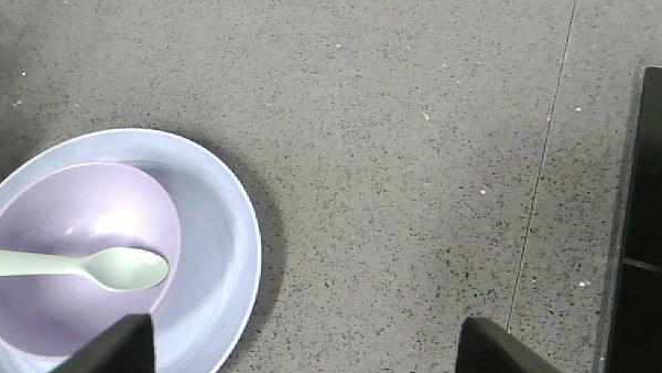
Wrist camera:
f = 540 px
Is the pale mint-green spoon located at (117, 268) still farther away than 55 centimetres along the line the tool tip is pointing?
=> no
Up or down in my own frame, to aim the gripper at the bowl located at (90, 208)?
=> In the gripper's own frame, pointing straight at the bowl located at (90, 208) requires the gripper to move down.
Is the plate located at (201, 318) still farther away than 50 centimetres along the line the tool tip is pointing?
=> no
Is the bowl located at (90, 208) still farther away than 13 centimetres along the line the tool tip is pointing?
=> yes
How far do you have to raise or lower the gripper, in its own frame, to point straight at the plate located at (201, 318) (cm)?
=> The TCP, moving up or down in the gripper's frame to center on the plate located at (201, 318), needs to go 12.6 centimetres down.
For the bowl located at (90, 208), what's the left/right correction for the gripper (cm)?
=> Close to 15.5 centimetres to the left.
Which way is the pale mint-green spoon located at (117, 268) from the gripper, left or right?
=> For the pale mint-green spoon located at (117, 268), it's left.
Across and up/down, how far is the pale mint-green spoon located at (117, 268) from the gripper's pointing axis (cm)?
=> The alignment correction needed for the pale mint-green spoon located at (117, 268) in the gripper's own frame is 13.0 centimetres to the left and 9.5 centimetres down.
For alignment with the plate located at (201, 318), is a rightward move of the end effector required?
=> no
